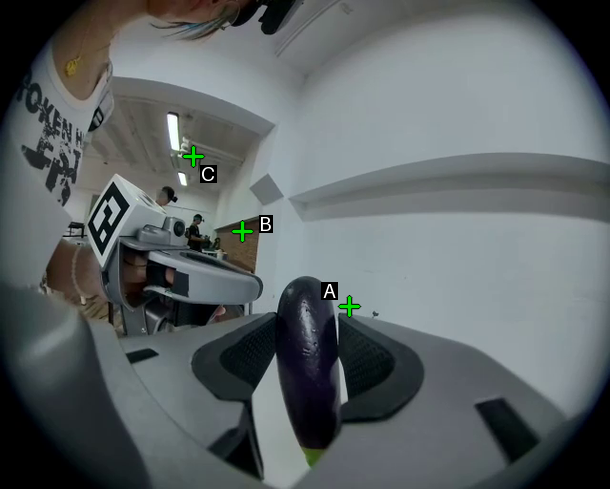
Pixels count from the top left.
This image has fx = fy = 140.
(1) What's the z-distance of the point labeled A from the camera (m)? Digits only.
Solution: 0.75
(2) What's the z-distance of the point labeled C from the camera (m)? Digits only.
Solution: 2.80
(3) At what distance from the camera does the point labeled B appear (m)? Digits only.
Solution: 2.74
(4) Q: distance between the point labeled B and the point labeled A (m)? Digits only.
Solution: 2.59
